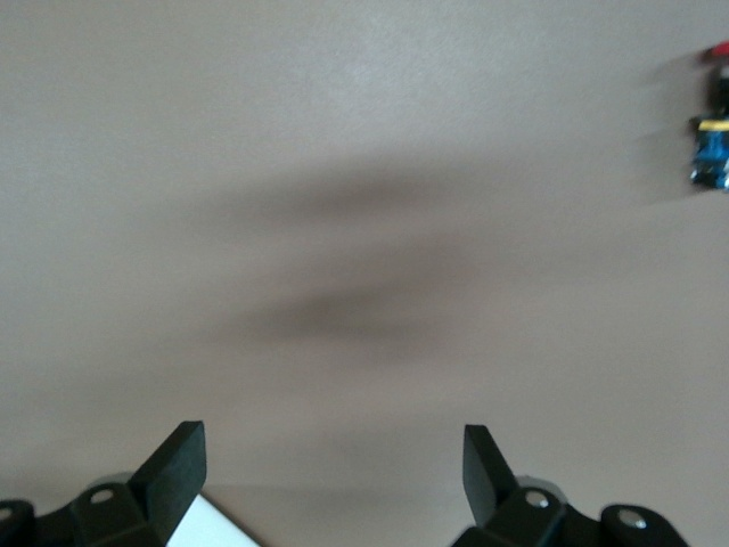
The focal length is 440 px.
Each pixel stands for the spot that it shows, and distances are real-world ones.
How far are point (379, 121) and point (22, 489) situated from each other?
1.381 ft

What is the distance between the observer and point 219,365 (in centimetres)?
32.5

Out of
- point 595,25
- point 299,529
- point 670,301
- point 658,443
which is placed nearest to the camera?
point 595,25

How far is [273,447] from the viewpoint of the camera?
13.66 inches

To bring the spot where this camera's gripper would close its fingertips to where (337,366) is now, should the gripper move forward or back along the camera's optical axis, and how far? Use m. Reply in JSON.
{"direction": "forward", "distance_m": 0.157}

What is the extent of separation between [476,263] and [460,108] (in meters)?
0.098

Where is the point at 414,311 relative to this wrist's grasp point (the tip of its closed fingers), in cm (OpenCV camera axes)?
(4.3, -3.5, 14.1)

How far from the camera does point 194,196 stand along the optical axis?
285 mm

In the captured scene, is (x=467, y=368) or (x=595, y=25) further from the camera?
(x=467, y=368)

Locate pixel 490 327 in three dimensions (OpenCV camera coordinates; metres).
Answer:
(0.085, 0.036, 0.306)

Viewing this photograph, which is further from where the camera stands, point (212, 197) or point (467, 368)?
point (467, 368)

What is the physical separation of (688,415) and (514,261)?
7.21 inches

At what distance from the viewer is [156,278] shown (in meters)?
0.305

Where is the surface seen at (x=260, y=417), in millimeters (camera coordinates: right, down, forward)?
(-82, 110, 338)

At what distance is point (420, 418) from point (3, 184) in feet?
1.081

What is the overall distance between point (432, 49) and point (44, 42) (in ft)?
0.749

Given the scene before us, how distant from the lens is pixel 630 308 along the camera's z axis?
298 millimetres

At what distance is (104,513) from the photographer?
100 millimetres

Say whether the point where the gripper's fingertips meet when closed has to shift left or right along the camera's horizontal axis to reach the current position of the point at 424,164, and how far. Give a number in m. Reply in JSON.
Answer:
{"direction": "right", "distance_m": 0.046}

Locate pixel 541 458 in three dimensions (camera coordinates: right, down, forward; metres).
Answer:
(0.135, 0.142, 0.340)

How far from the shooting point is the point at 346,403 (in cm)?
33.1

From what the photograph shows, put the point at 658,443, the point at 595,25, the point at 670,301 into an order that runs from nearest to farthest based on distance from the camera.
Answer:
the point at 595,25
the point at 670,301
the point at 658,443

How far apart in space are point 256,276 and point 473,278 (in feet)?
0.480

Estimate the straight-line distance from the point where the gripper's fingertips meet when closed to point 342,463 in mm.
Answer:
206

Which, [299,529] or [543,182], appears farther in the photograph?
[299,529]

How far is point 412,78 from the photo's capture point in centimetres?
25.7

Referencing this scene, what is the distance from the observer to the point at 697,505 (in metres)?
0.348
